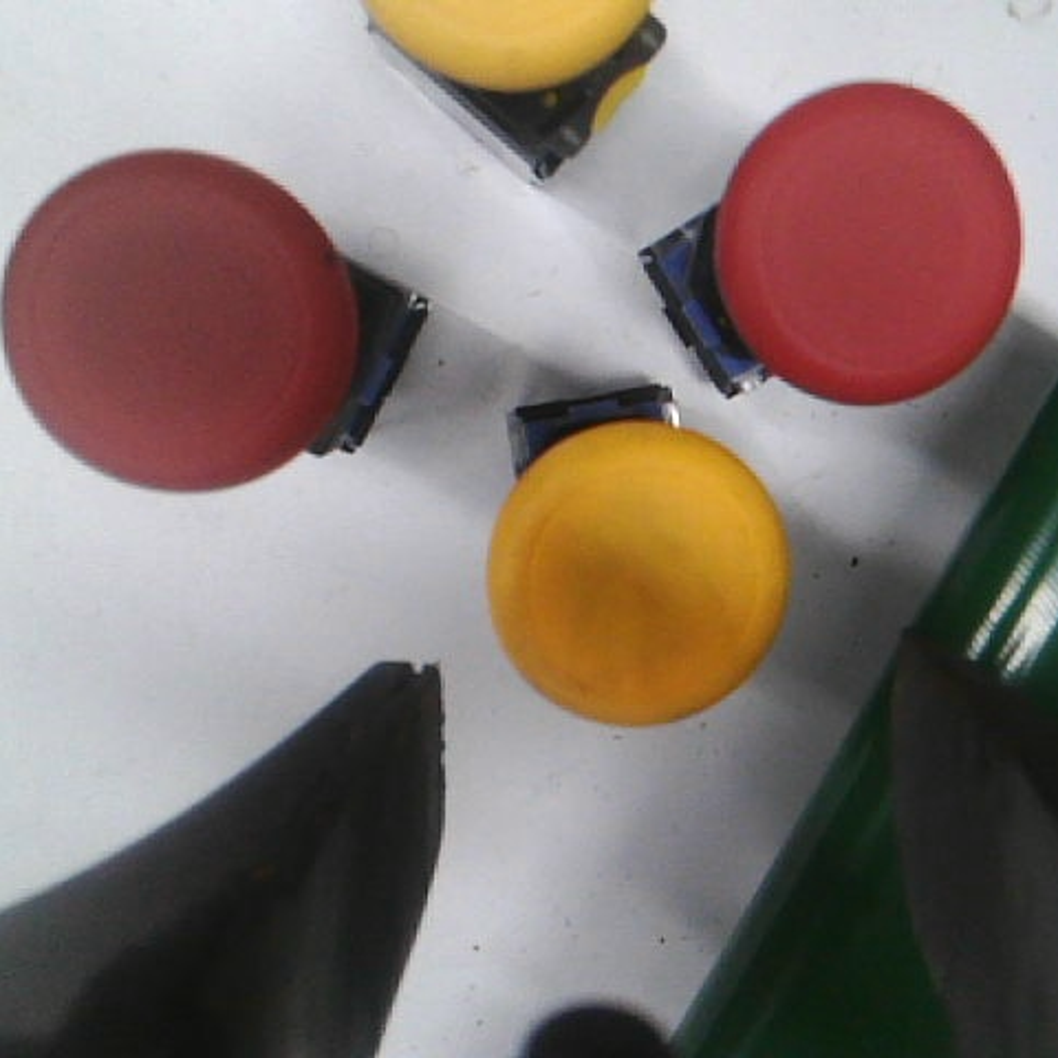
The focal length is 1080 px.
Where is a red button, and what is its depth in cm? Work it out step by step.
Position in the image: (179, 318)
Endpoints: (179, 153), (179, 488)
Span in pixels = 488 - 153 = 335 px
Actual span ≈ 3.8 cm
Distance from the camera = focal length · actual span / span in pixels = 1080 · 3.8 / 335 = 12.3 cm
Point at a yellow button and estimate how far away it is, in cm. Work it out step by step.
Position in the image: (640, 552)
Endpoints: (638, 422), (638, 724)
Span in pixels = 724 - 422 = 302 px
Actual span ≈ 3.8 cm
Distance from the camera = focal length · actual span / span in pixels = 1080 · 3.8 / 302 = 13.6 cm
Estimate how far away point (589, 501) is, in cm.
13.1
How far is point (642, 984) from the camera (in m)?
0.22
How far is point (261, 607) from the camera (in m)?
0.20
